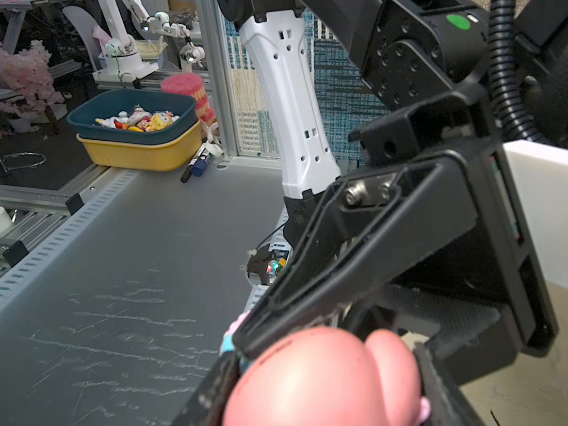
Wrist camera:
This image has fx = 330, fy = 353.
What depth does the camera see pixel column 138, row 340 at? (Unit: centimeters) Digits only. 45.4
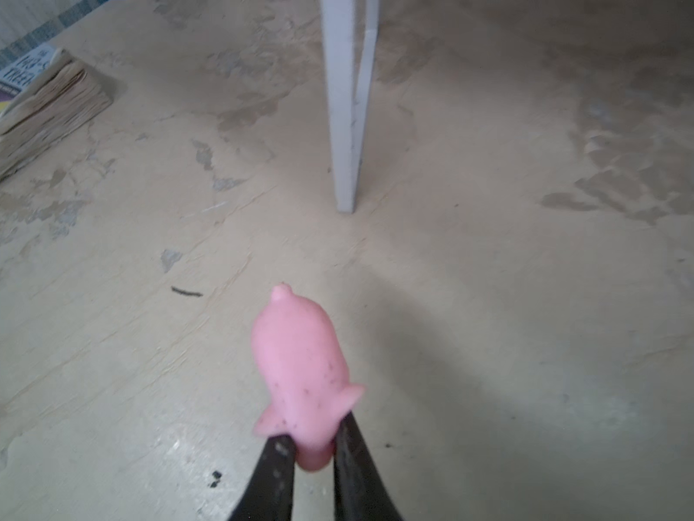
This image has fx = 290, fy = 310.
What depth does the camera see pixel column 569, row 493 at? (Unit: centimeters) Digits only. 15.2
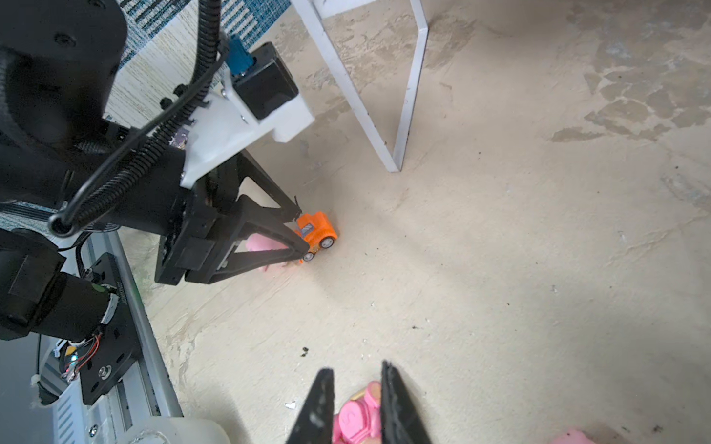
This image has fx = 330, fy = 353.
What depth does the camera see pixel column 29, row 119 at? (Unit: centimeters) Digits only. 13.4
